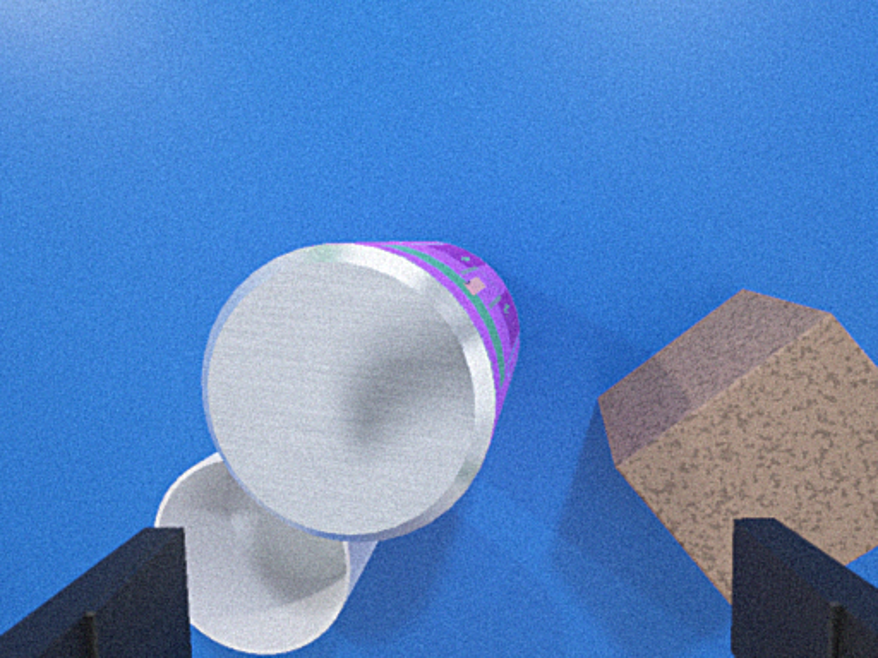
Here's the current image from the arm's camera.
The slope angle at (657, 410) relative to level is 90 degrees.
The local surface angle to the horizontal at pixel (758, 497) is 0 degrees.
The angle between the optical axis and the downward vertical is 13 degrees.
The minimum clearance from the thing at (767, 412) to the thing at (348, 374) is 1.3 inches.
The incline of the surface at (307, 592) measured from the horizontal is 88 degrees.
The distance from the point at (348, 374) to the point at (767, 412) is 4.2 inches.
